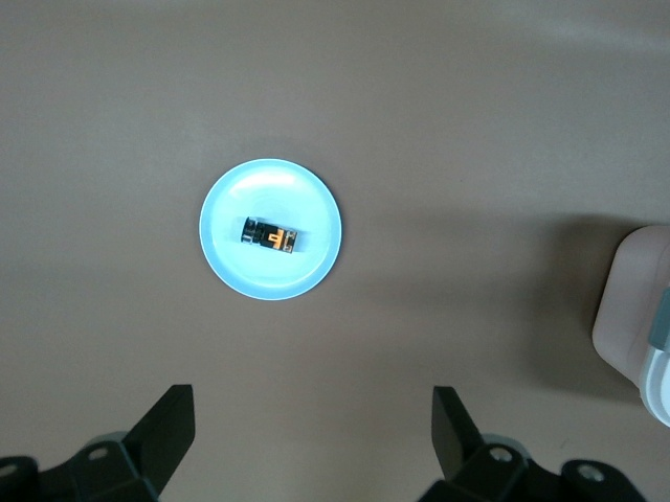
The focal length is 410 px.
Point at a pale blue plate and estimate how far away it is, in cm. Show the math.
Pixel: (273, 190)
Edge pixels: (200, 229), (340, 229)
Size in pixels = 340 - 200 = 140 px
Physical size ≈ 18.5 cm
Depth = focal length · physical size / size in pixels = 410 · 18.5 / 140 = 54.2 cm
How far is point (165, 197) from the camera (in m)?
0.542
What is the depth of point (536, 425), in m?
0.589
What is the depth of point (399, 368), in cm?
57.7
